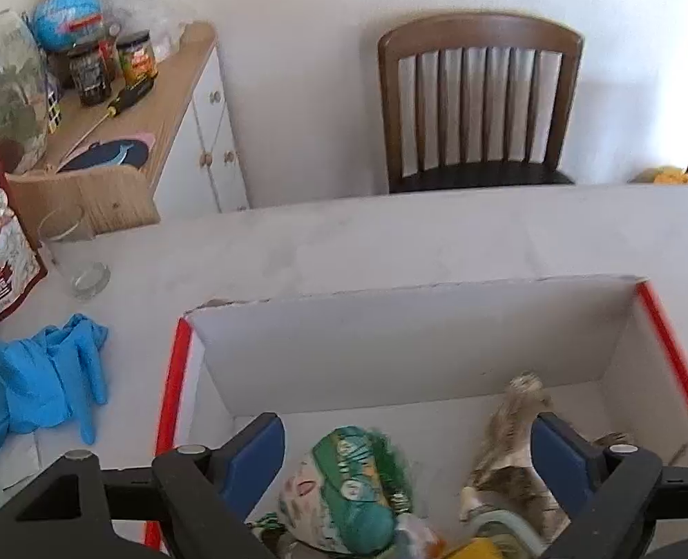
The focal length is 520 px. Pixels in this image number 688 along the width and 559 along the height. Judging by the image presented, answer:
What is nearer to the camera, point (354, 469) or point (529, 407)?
point (354, 469)

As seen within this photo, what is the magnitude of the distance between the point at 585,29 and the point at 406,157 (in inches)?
21.25

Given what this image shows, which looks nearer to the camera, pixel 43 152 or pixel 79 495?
pixel 79 495

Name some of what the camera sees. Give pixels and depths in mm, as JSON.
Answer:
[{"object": "counter", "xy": [414, 246], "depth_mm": 480}, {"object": "green-haired doll", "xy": [349, 491], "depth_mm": 250}, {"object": "blue gloves", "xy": [34, 381], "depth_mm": 351}, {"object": "cardboard box", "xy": [414, 332], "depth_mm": 310}]

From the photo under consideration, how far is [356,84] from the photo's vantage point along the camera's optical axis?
3.620 feet

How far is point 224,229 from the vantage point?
52.5 centimetres

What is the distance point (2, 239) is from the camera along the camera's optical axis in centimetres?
43.4

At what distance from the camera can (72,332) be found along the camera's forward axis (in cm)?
40.2

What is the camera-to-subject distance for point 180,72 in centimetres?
83.2

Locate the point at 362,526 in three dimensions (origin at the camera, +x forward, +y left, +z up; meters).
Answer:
(0.237, -0.007, -0.122)

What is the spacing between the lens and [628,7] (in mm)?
980

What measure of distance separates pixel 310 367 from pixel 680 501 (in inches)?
10.41

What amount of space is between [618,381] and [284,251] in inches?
12.42

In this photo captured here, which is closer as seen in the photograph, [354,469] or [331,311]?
[354,469]

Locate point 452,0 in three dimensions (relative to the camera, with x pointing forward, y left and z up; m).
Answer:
(0.978, -0.216, 0.601)

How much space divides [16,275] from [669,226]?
0.692m

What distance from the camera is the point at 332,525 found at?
242mm

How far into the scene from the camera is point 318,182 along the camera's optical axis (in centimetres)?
126.6
